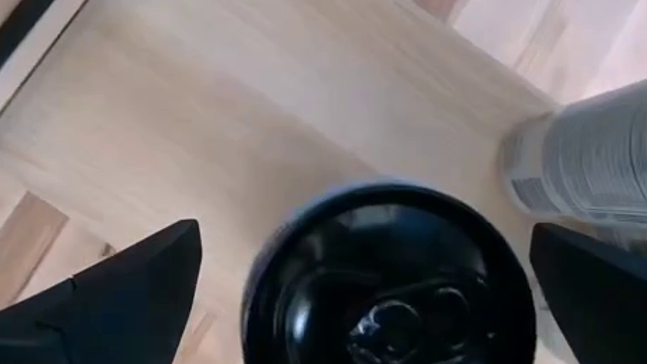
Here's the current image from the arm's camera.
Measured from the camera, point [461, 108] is 24 centimeters away.
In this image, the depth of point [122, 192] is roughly 23 centimeters.
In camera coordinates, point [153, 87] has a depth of 24 centimeters.
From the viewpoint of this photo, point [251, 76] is 24 centimeters away.
